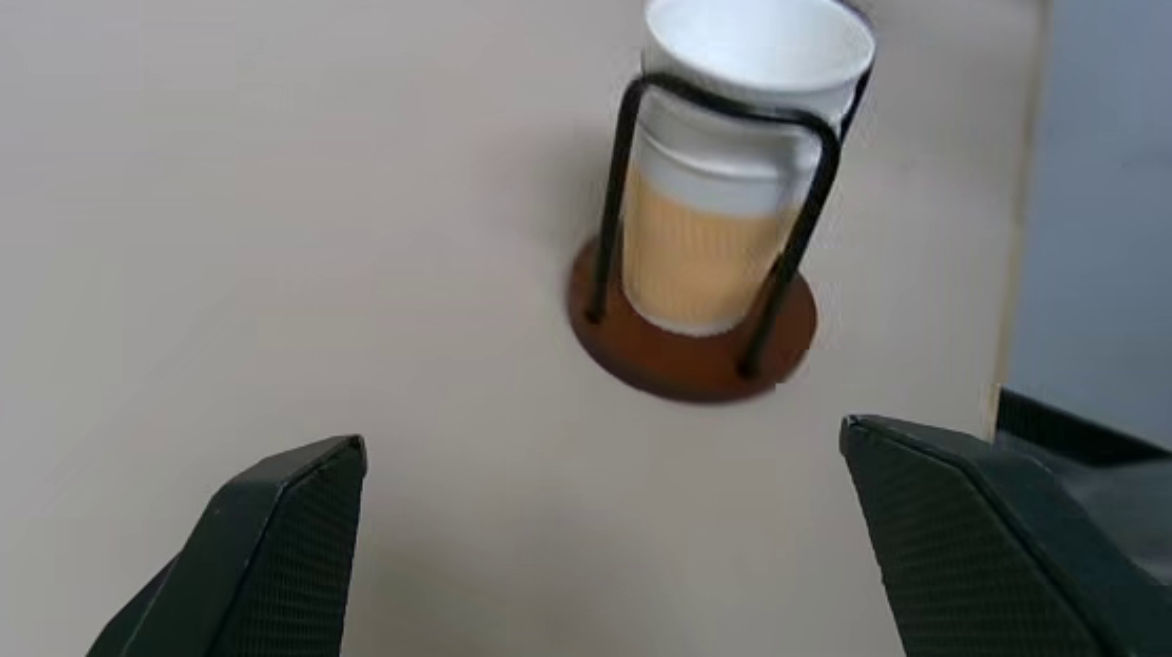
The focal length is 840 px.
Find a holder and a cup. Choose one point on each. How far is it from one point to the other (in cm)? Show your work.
Holder: at (732, 365), depth ≈ 30.9 cm
Cup: at (719, 186), depth ≈ 26.0 cm
Offset across the image ≈ 6.0 cm
Depth offset = 30.9 − 26.0 = 4.9 cm
Straight-line distance = √(offset across the image² + depth offset²) = √(6.0² + 4.9²) = 7.7 cm
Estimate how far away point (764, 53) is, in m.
0.255
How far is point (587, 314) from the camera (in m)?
0.320
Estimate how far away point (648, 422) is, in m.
0.300
